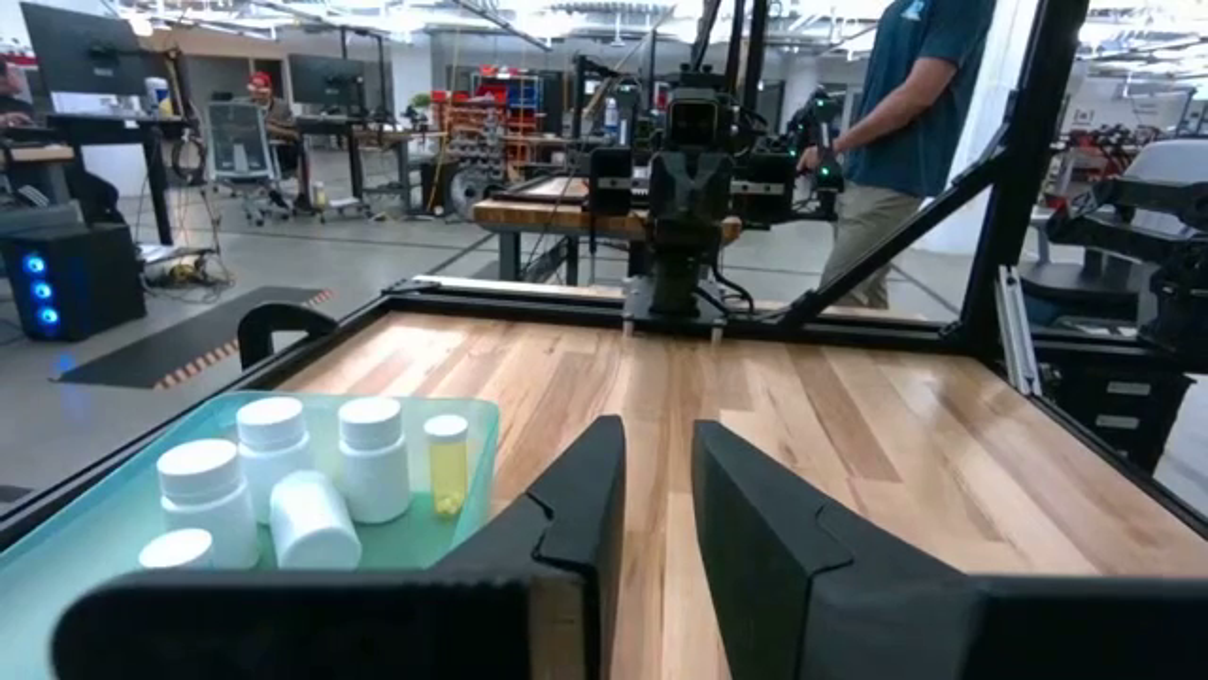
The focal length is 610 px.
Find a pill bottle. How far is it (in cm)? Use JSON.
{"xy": [374, 480], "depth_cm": 37.0}
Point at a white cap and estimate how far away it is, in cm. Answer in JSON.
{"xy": [270, 424], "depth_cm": 35.6}
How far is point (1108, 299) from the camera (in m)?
2.150
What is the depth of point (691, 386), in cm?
61.5
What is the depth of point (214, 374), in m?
2.579
